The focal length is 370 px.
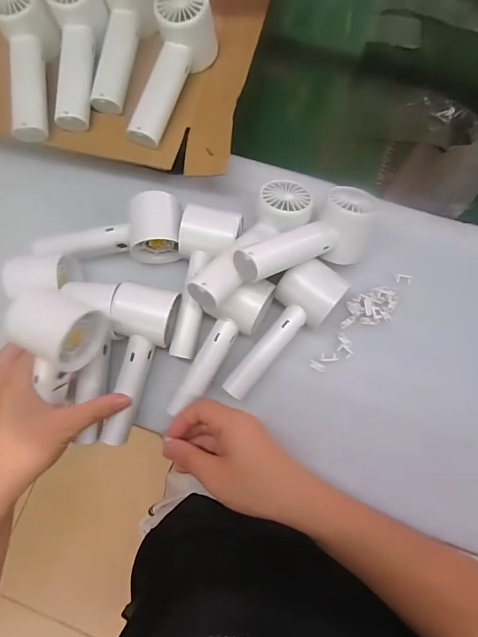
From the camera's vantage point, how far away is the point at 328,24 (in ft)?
1.65

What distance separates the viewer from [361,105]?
0.47 meters

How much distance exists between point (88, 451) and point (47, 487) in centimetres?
14.1

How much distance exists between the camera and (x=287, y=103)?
1.558ft

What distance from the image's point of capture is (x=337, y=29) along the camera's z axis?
1.653ft

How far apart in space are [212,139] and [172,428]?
299mm

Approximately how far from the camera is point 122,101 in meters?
0.41

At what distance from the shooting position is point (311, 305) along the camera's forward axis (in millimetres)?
358

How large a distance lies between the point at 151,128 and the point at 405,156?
296mm

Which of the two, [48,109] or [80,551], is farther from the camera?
[80,551]

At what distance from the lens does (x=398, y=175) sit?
0.44 m

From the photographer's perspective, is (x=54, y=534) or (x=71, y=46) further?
(x=54, y=534)

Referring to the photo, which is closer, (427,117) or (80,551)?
(427,117)

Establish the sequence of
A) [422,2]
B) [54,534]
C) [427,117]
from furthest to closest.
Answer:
1. [54,534]
2. [422,2]
3. [427,117]

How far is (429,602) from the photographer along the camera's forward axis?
0.860 ft

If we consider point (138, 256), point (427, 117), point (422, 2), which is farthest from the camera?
point (422, 2)

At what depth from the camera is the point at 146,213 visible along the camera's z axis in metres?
0.39

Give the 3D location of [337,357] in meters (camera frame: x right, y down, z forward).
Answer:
(0.103, 0.042, 0.384)

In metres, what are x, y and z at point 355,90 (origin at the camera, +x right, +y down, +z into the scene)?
(0.148, -0.288, 0.480)

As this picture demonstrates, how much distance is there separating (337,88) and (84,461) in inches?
44.48

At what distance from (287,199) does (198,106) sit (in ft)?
0.52

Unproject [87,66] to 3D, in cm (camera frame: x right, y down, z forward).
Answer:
(-16.2, -27.0, 41.1)

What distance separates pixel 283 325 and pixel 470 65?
0.43 m
